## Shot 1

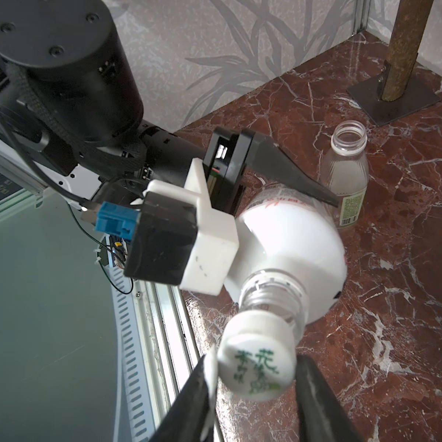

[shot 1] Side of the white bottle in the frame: right.
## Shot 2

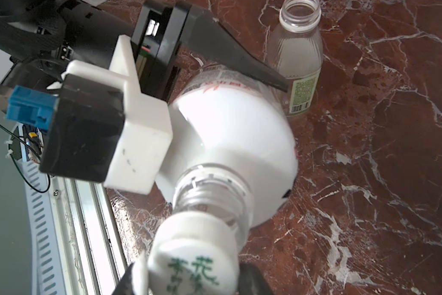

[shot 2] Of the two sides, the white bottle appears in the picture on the right.
